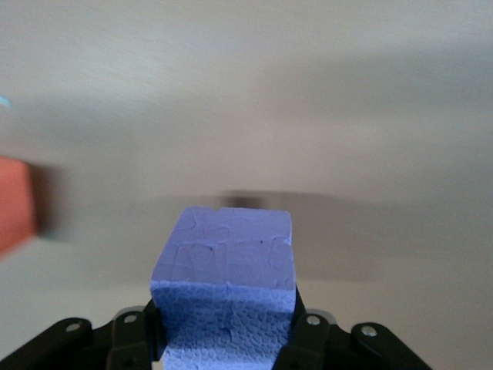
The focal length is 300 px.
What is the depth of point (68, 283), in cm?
24.4
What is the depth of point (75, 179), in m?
0.21
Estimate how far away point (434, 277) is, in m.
0.20
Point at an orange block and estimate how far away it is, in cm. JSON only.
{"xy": [18, 221], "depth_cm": 21.1}
